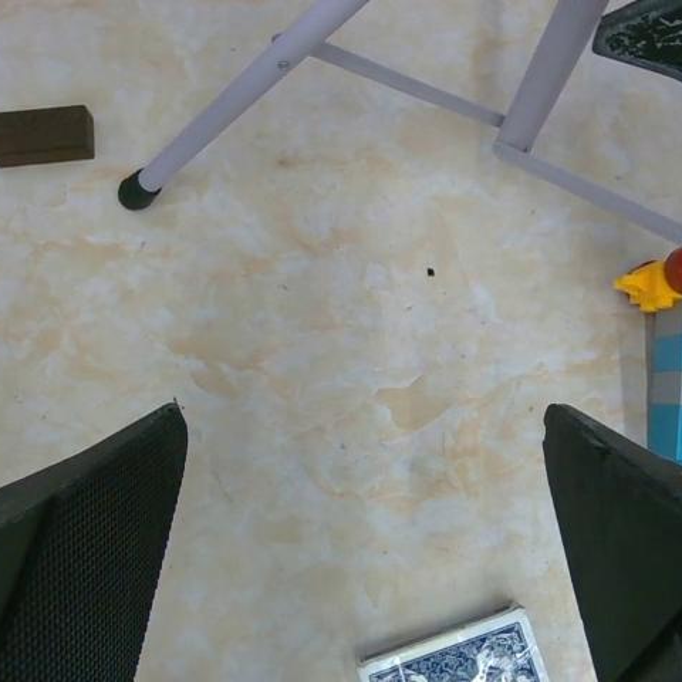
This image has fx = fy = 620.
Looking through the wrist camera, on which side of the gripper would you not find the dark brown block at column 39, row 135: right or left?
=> right
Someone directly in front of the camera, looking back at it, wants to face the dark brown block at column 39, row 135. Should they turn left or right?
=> right
